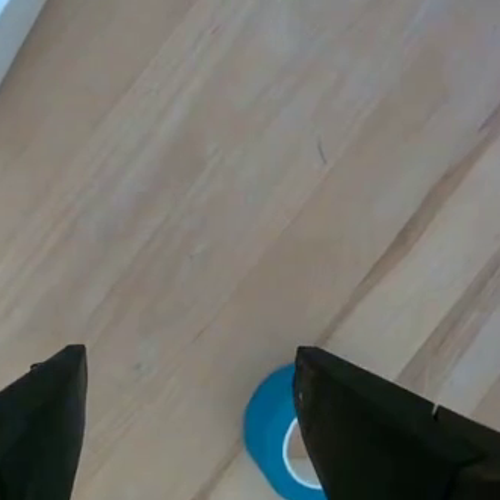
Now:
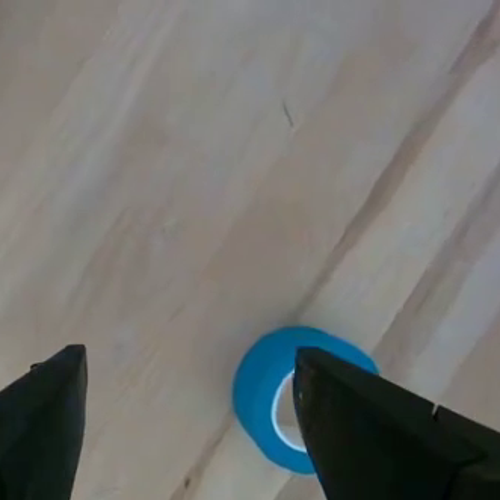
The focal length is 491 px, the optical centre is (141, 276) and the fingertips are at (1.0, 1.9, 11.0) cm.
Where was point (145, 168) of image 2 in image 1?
[181, 192]
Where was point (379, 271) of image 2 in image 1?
[401, 311]
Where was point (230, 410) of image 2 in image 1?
[240, 437]
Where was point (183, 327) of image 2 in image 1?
[203, 349]
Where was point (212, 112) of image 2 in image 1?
[250, 143]
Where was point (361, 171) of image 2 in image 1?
[390, 214]
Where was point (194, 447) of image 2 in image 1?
[202, 472]
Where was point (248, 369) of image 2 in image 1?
[263, 398]
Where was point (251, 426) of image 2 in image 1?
[260, 456]
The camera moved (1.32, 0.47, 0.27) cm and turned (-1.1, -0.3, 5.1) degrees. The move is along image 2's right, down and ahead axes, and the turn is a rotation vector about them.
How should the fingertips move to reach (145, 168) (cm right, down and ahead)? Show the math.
Same point in image 1: (181, 192)
Lens distortion: small
With the camera's turn undone = (181, 192) rotated by (1.1, 0.3, -5.1) degrees = (176, 179)
Parallax in x = 176 - 145 = 31 px
Pixels from centre = 176 - 141 = 35 px
Depth = (focal length * move right - pixels from centre * move ahead) / parallax = (491 * 1.32 - 35 * 0.27) / 31 = (648.12 - 9.45) / 31 = 638.67 / 31 = 20.6 cm
Right of the camera = (x - centre x) * depth / focal length = (145 - 141) * 20.6 / 491 = 0.2 cm
Down from the camera = (y - centre y) * depth / focal length = (168 - 276) * 20.6 / 491 = -4.5 cm
From the fingertips = (right, down, depth) - fingertips = (0.2, -4.5, 20.6) - (1.0, 1.9, 11.0) = (-0.8, -6.4, 9.6) cm
Between the fingers? no
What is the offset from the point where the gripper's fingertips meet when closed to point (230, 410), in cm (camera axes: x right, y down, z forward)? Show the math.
Same point in image 1: (240, 437)
Lens distortion: small
With the camera's turn undone = (240, 437) rotated by (1.1, 0.3, -5.1) degrees = (256, 417)
Parallax in x = 256 - 230 = 26 px
Pixels from centre = 256 - 141 = 115 px
Depth = (focal length * move right - pixels from centre * move ahead) / parallax = (491 * 1.32 - 115 * 0.27) / 26 = (648.12 - 31.05) / 26 = 617.07 / 26 = 23.7 cm
Right of the camera = (x - centre x) * depth / focal length = (230 - 141) * 23.7 / 491 = 4.3 cm
Down from the camera = (y - centre y) * depth / focal length = (410 - 276) * 23.7 / 491 = 6.5 cm
From the fingertips = (right, down, depth) - fingertips = (4.3, 6.5, 23.7) - (1.0, 1.9, 11.0) = (3.3, 4.6, 12.7) cm
Between the fingers? no
